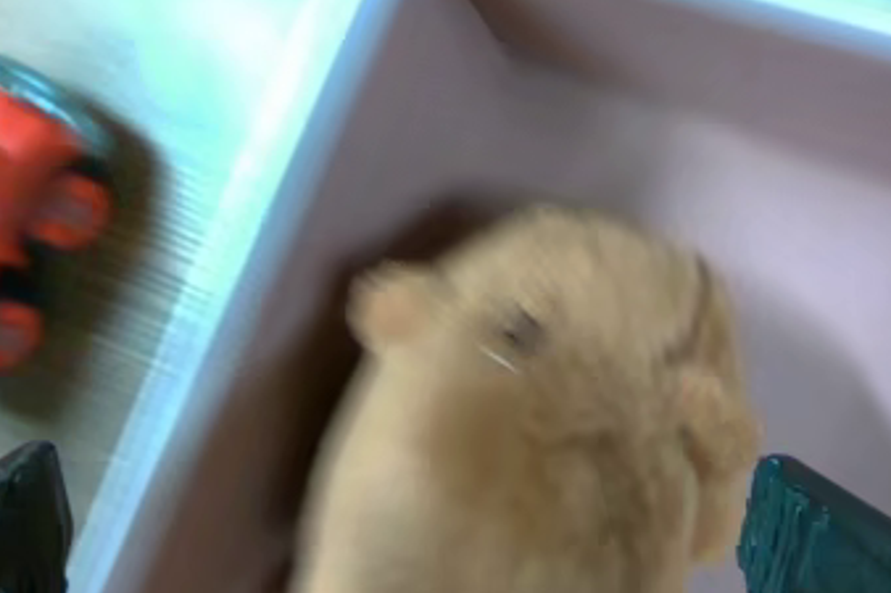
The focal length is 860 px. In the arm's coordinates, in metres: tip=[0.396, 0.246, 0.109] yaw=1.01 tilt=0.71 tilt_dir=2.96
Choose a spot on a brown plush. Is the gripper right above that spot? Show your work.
Brown plush: at (539, 457)
Where the gripper would land: (497, 455)
Gap right in the image ≈ 0.006 m
Gap up in the image ≈ -0.001 m
Image right, in the arm's axes = (cos(yaw), sin(yaw)) = (cos(1.01), sin(1.01)) = (0.532, 0.847)
Image up, in the arm's axes = (-sin(yaw), cos(yaw)) = (-0.847, 0.532)
Move = gap right × image right + gap up × image up = 0.006 × (0.532, 0.847) + (-0.001) × (-0.847, 0.532) = (0.004, 0.005) m
New position = tip + move = (0.396, 0.246) + (0.004, 0.005) = (0.400, 0.251) m
Length of the move = √(0.004² + 0.005²) = 0.006 m
Lined up (within 0.02 m)? 0.006 < 0.02, so yes
